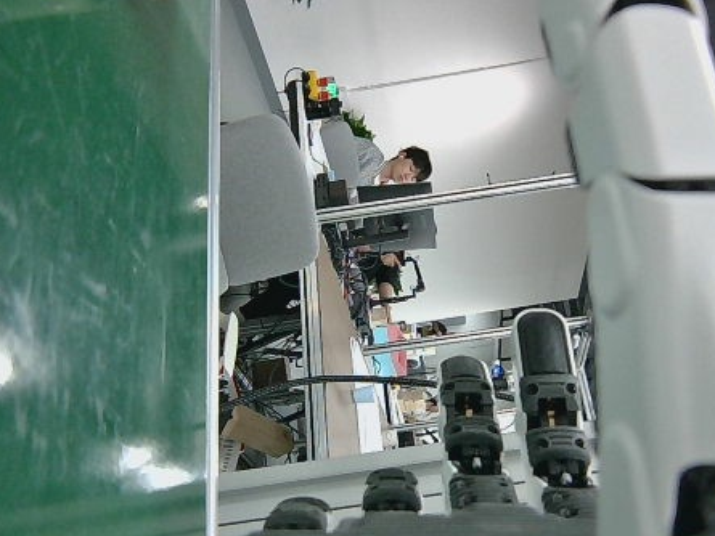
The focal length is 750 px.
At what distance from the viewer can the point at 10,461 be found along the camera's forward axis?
13.4cm

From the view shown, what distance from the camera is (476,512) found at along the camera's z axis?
3.98 inches

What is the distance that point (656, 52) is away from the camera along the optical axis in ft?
0.278

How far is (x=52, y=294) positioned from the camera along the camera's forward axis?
0.537 feet

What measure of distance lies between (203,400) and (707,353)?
217mm

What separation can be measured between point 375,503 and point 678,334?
0.140 m

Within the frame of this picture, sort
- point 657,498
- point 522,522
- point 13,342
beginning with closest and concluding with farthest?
point 657,498, point 522,522, point 13,342

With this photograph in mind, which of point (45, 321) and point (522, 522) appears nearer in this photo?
point (522, 522)

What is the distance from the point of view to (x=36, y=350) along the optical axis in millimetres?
151

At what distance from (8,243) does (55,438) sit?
40 mm

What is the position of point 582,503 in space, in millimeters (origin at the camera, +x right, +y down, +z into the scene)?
(59, 62, 189)

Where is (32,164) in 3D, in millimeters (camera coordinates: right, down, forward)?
(-70, -22, 167)

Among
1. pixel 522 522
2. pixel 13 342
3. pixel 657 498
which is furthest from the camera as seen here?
pixel 13 342

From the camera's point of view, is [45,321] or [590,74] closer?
[590,74]

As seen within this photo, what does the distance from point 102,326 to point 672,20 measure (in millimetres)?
151

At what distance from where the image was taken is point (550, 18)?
98mm

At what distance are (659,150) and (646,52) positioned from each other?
0.013 metres

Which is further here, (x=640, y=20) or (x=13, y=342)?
(x=13, y=342)

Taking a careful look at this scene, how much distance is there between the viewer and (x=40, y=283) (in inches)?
6.27

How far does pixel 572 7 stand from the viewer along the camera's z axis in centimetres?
9.4

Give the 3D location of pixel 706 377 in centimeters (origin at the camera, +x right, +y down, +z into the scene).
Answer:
(3.4, 1.1, 7.1)

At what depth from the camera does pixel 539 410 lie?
237 millimetres
